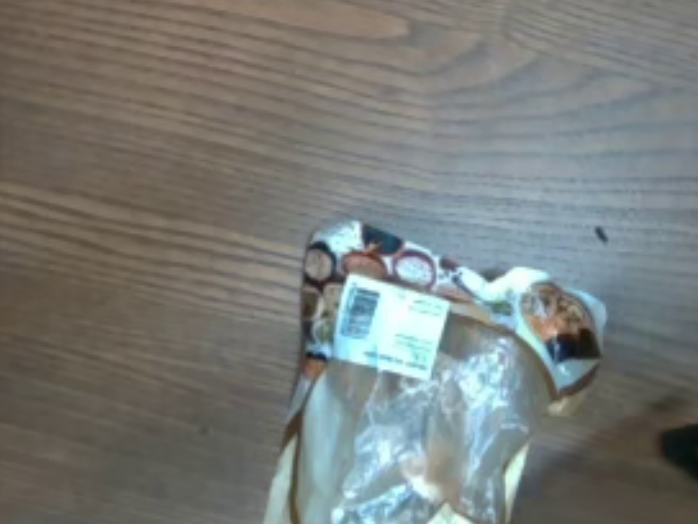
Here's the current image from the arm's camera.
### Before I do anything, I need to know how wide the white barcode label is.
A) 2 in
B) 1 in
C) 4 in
A) 2 in

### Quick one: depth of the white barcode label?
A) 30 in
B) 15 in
B) 15 in

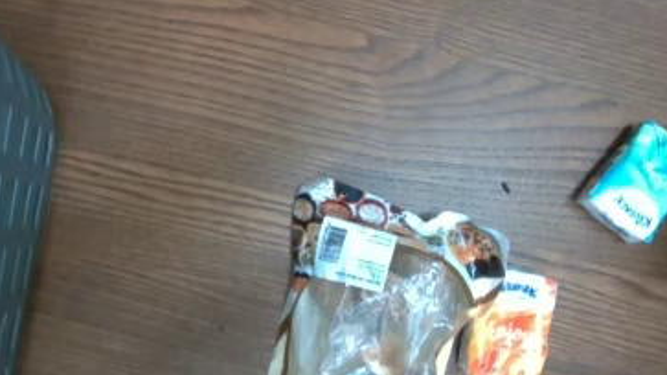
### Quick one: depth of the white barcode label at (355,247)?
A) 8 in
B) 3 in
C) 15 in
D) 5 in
C) 15 in

